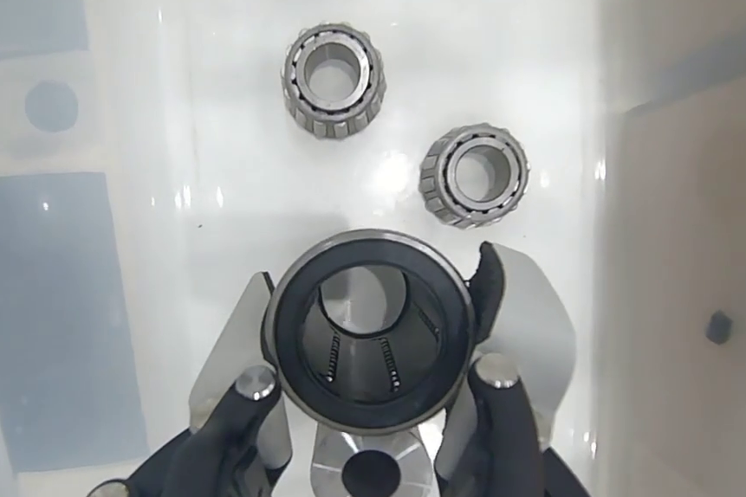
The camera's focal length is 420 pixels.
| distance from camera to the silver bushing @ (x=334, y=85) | 150mm |
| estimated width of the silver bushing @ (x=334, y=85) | 35mm |
